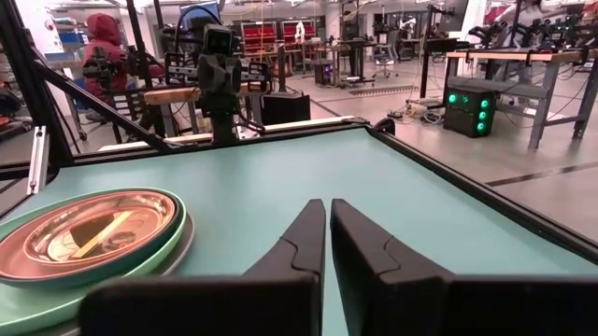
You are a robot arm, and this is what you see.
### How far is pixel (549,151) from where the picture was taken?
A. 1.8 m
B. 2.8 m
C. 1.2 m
B

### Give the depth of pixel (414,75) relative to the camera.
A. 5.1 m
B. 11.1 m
A

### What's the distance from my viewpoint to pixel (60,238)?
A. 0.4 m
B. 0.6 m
A

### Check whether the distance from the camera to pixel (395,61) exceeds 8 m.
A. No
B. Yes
A

